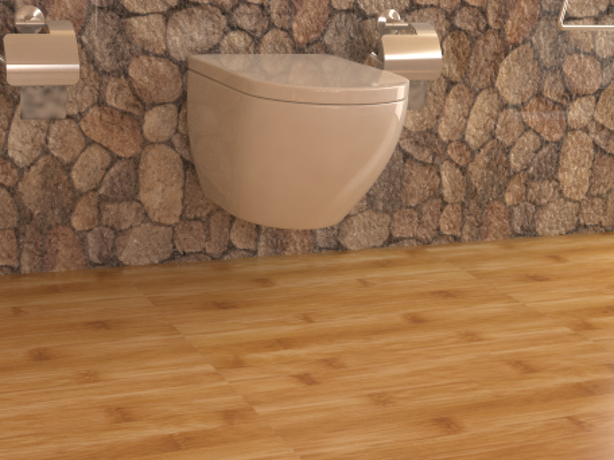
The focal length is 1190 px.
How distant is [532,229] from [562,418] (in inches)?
48.2

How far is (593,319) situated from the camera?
8.89ft

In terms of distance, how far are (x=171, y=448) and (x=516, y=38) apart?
1.65 metres

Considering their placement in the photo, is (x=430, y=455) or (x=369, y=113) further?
(x=369, y=113)

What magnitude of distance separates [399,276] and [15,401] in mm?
1153

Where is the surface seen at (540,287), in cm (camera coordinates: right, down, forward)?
(56, 14, 292)

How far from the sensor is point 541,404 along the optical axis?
2.22 meters

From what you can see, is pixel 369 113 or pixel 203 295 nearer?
pixel 369 113

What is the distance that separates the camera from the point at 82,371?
2.22 m

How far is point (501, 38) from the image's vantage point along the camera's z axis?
10.2 ft

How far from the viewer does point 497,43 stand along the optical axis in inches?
123

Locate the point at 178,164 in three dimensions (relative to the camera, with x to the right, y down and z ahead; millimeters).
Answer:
(-305, -154, 2832)

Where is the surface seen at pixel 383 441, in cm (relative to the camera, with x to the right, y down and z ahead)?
(13, 36, 202)

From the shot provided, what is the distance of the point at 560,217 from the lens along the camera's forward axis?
3.35 metres

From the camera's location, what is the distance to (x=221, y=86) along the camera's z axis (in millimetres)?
2579

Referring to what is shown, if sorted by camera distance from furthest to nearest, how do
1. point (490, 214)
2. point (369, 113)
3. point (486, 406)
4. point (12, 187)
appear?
point (490, 214) > point (12, 187) > point (369, 113) > point (486, 406)

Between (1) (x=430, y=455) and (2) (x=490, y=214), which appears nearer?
(1) (x=430, y=455)

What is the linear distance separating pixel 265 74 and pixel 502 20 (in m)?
0.85

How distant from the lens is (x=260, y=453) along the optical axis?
1937 mm

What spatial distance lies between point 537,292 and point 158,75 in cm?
103

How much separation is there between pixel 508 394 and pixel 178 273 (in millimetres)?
931

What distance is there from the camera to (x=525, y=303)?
2.79 meters

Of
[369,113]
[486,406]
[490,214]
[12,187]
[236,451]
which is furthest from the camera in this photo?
[490,214]
